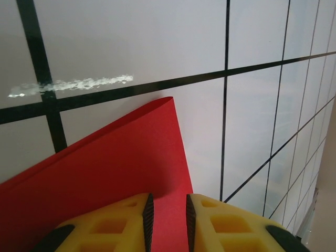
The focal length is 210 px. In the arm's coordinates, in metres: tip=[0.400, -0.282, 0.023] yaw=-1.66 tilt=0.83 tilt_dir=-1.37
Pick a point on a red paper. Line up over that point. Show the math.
Red paper: pixel (115, 168)
Spot straight below the gripper: (160, 197)
Gap right in the picture ≈ -0.022 m
Gap up in the picture ≈ 0.023 m
Picture right, in the arm's axes = (cos(yaw), sin(yaw)) = (cos(-1.66), sin(-1.66)) = (-0.089, -0.996)
Picture up, in the arm's axes = (-sin(yaw), cos(yaw)) = (0.996, -0.089)
Move = gap right * picture right + gap up * picture up = -0.022 * (-0.089, -0.996) + 0.023 * (0.996, -0.089) = (0.025, 0.020) m
New position = tip + move = (0.400, -0.282) + (0.025, 0.020) = (0.425, -0.262) m
Length of the move = sqrt(0.025^2 + 0.020^2) = 0.032 m
Lined up already (within 0.02 m)? 0.032 >= 0.02, so no
